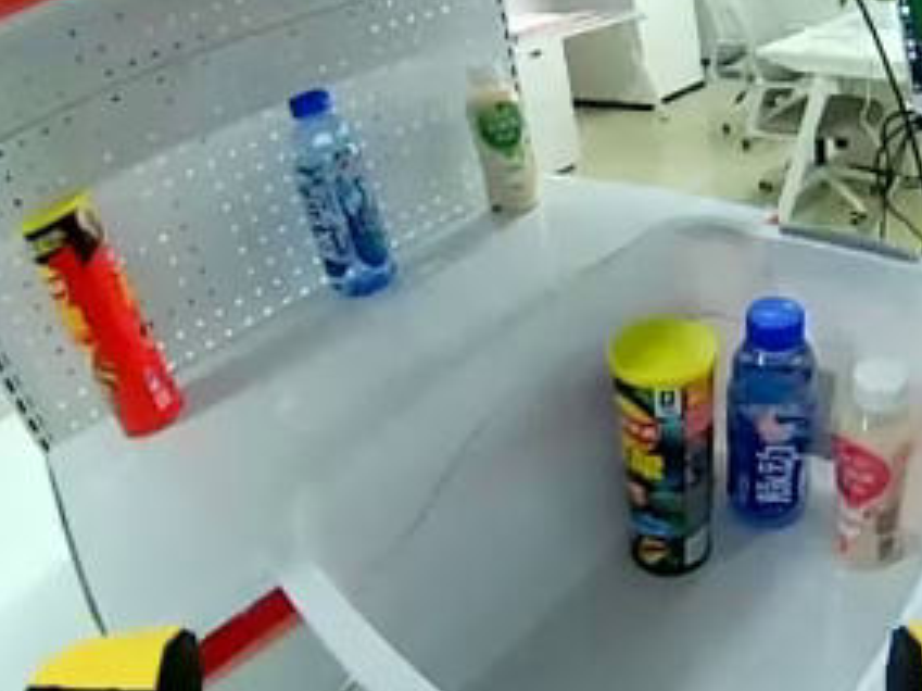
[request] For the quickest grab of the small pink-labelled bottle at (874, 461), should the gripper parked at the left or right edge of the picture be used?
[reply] right
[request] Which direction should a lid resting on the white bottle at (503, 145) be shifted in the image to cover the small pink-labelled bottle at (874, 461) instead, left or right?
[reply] right
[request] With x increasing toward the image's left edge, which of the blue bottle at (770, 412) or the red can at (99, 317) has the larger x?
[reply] the red can
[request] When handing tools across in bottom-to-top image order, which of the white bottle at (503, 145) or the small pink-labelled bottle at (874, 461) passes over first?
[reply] the small pink-labelled bottle
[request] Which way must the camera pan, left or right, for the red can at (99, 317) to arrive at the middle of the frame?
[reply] left
